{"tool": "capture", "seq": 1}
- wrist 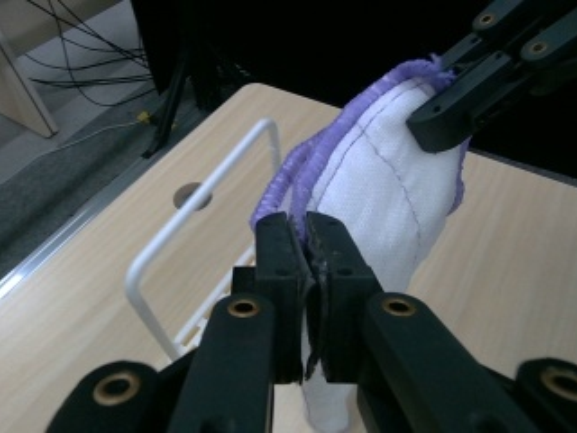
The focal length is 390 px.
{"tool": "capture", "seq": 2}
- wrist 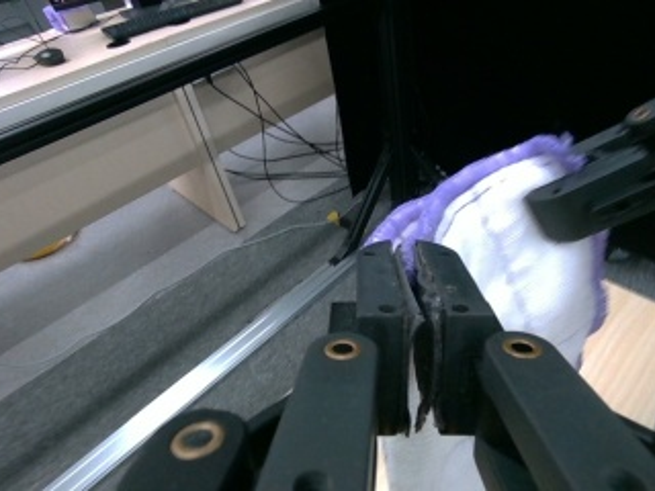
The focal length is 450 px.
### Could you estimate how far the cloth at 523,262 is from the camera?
Somewhere near 155 millimetres.

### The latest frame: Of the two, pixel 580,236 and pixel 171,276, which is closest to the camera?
Going with pixel 580,236.

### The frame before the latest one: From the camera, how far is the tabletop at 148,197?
It's about 488 millimetres away.

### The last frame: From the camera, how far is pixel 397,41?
Roughly 1190 millimetres.

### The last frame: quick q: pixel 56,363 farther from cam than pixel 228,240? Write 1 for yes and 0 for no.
0

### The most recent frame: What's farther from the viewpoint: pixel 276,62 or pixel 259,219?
Pixel 259,219 is the more distant one.

